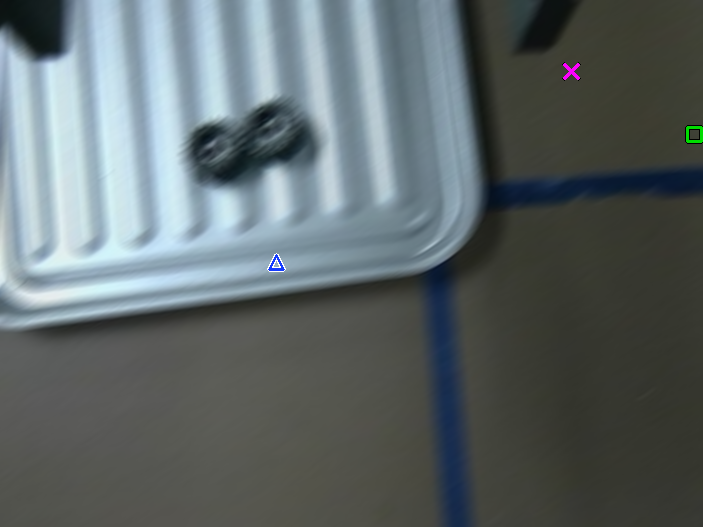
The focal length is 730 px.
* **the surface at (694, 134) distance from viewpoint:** 27.4 cm.
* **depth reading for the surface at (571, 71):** 28.1 cm.
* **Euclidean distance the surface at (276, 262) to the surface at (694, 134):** 16.2 cm.
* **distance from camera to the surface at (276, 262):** 27.7 cm.
